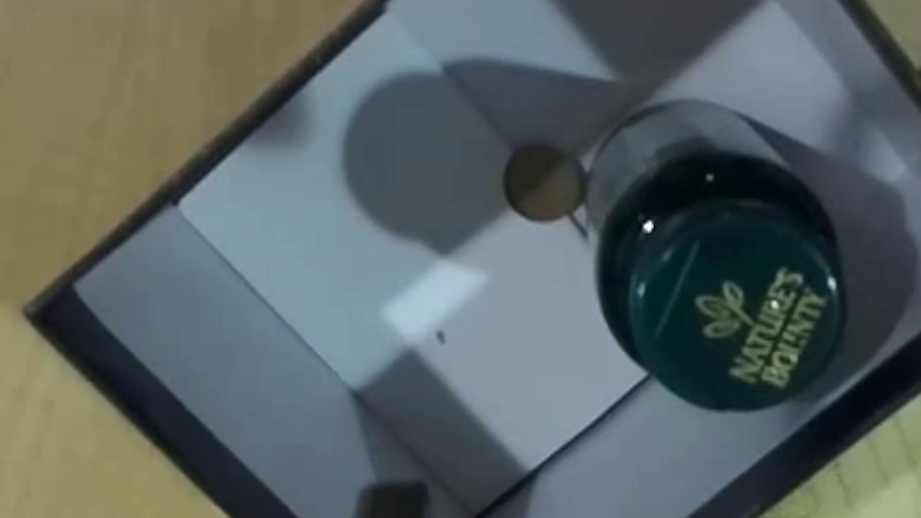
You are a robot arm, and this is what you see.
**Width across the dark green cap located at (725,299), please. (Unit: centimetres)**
About 4.3 centimetres, judging by the image.

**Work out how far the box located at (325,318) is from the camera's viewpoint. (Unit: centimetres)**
Maybe 36.5 centimetres.

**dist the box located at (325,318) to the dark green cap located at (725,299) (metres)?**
I get 0.139 metres.

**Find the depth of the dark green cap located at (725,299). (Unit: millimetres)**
That's 261 millimetres.

